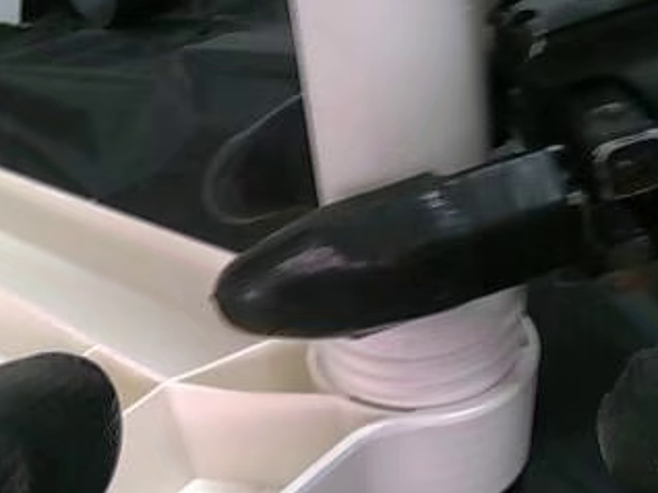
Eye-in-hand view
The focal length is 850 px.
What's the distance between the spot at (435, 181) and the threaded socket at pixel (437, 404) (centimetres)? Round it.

6 centimetres.

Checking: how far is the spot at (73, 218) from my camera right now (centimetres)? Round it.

30 centimetres.

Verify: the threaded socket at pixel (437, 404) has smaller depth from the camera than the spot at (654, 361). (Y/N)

N.

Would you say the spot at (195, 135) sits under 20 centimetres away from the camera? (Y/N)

N.

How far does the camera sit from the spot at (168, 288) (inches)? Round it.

11 inches.

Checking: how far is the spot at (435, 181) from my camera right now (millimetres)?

151 millimetres.

